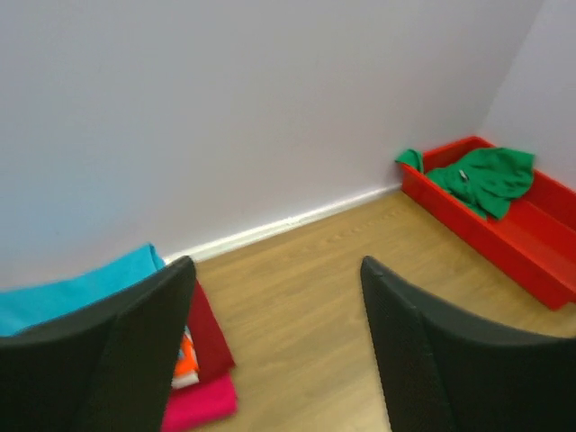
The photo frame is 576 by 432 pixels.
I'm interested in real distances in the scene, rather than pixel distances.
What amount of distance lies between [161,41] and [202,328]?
38.9 cm

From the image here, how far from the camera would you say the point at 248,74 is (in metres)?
0.518

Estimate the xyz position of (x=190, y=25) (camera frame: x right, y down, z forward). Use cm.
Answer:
(-12.5, -24.4, 43.8)

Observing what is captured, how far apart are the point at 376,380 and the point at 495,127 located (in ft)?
2.378

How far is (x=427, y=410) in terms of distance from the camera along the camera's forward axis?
0.259 ft

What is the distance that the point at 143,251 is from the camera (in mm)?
546

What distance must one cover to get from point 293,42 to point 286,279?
1.295ft

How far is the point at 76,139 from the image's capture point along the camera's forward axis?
0.458 metres

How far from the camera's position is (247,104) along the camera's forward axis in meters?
0.548

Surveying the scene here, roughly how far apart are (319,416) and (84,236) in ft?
1.470

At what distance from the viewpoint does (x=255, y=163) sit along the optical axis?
631 mm

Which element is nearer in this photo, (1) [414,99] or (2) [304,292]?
(2) [304,292]

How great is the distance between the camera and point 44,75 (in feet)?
1.300

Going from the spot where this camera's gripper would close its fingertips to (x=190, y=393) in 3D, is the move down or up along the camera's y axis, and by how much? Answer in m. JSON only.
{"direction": "down", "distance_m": 0.213}

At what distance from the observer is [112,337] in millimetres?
83

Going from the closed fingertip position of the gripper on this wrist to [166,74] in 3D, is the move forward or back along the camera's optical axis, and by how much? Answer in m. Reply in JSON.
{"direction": "forward", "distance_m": 0.311}

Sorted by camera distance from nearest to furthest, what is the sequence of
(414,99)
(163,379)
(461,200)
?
(163,379), (414,99), (461,200)

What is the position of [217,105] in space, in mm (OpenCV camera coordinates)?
(-109, -171, 525)

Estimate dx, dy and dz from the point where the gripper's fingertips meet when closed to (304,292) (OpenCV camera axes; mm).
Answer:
(32, 110, 484)

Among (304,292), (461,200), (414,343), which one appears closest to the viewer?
(414,343)

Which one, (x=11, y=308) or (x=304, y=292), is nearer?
(x=11, y=308)

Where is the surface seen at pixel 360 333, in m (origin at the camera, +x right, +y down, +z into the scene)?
(0.116, 0.187, 0.581)

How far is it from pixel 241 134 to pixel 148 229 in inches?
9.01

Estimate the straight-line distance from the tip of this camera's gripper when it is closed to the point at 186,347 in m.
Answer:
0.372

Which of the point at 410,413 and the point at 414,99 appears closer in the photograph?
the point at 410,413

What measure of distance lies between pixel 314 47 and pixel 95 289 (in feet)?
1.613

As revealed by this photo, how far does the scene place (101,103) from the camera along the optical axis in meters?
0.444
